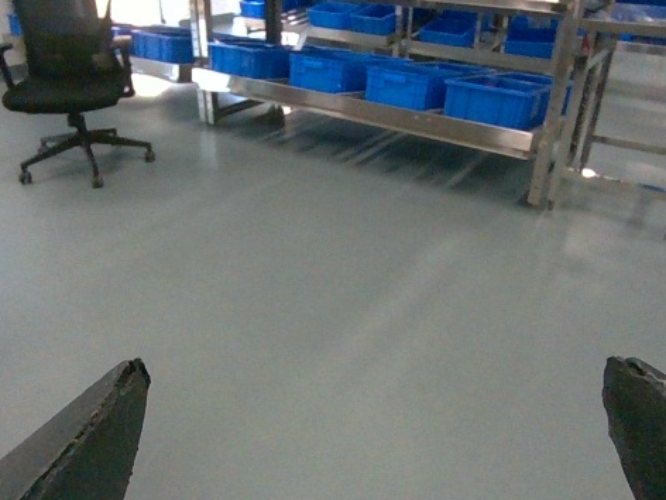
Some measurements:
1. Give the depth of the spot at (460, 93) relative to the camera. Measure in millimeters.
2374 mm
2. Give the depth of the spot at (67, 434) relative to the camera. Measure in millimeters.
77 mm
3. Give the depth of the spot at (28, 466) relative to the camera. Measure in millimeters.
71 mm
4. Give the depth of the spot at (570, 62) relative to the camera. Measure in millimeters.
2200 mm
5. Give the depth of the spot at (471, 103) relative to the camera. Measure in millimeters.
2362 mm
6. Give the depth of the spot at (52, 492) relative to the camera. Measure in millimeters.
70 mm
